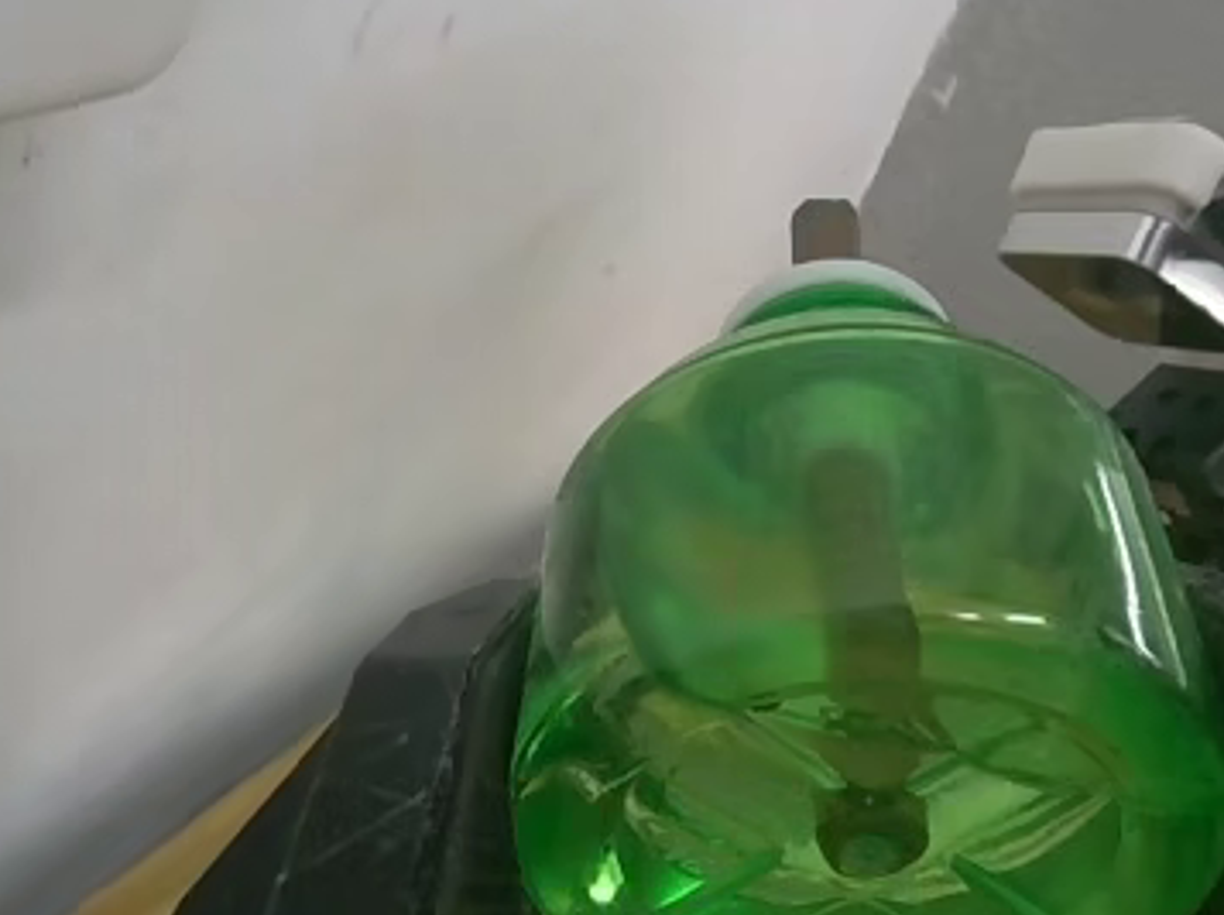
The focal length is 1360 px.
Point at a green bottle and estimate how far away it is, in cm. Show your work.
Pixel: (869, 741)
Opposite edges: (520, 745), (1171, 564)
Size in the image = sqrt((1171 - 520)^2 + (745 - 564)^2) = 676 px
Real size: about 4.0 cm
Depth = focal length * real size / size in the image = 1360 * 4.0 / 676 = 8.0 cm
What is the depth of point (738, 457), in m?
0.085
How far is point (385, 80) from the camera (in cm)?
27.0
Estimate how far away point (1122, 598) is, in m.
0.077
